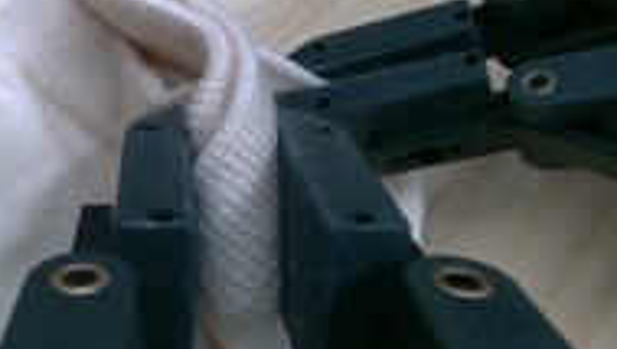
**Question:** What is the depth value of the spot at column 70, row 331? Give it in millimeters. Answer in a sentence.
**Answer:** The depth of the spot at column 70, row 331 is 58 millimeters.

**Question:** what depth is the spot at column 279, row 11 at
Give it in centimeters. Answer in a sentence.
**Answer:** Along the camera's viewing axis, the spot at column 279, row 11 is 17.6 centimeters out.

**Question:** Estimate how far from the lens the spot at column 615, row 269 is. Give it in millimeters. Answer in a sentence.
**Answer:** The distance between the lens and the spot at column 615, row 269 is 177 millimeters.

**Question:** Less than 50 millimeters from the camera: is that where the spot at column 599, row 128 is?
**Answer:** no

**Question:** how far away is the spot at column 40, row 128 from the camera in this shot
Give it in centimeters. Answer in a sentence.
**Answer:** Seen from the camera, the spot at column 40, row 128 lies at a depth of 9.7 centimeters.

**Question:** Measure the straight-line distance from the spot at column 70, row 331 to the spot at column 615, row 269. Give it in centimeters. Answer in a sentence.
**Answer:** The straight-line distance between the spot at column 70, row 331 and the spot at column 615, row 269 is 14.7 centimeters.

